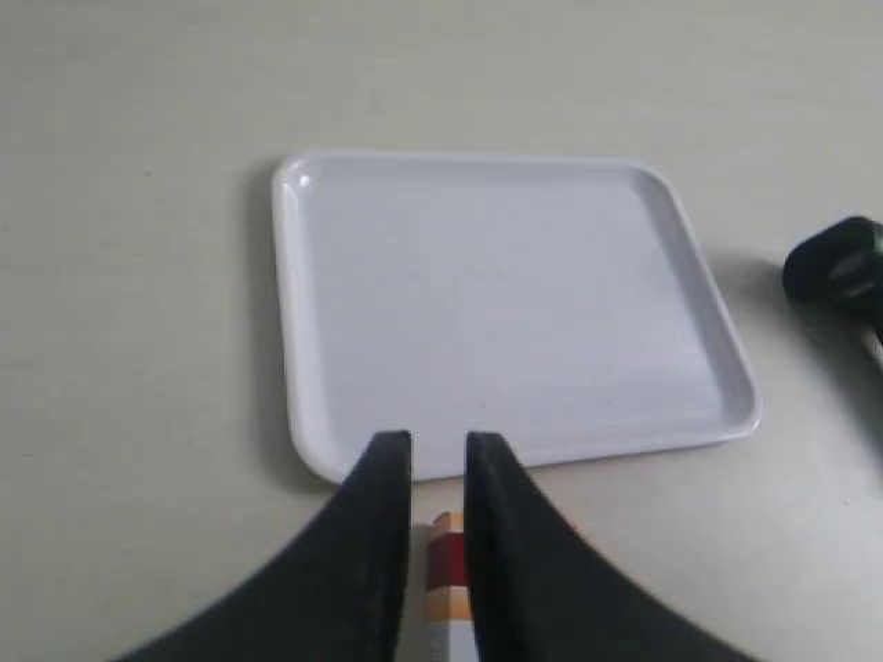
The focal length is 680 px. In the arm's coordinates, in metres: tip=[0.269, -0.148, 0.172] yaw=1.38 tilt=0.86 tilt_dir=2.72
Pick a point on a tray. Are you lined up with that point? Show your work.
Tray: at (531, 299)
Going straight down, the gripper lands at: (322, 578)
Gap right in the picture ≈ 0.107 m
Gap up in the picture ≈ 0.150 m
Picture right, in the arm's axes = (cos(yaw), sin(yaw)) = (cos(1.38), sin(1.38)) = (0.190, 0.982)
Picture up, in the arm's axes = (-sin(yaw), cos(yaw)) = (-0.982, 0.190)
Move = gap right × picture right + gap up × picture up = 0.107 × (0.190, 0.982) + 0.150 × (-0.982, 0.190) = (-0.127, 0.134) m
New position = tip + move = (0.269, -0.148) + (-0.127, 0.134) = (0.142, -0.014) m
Length of the move = √((-0.127)² + 0.134²) = 0.185 m
Lined up (within 0.02 m)? 0.185 ≥ 0.02, so no
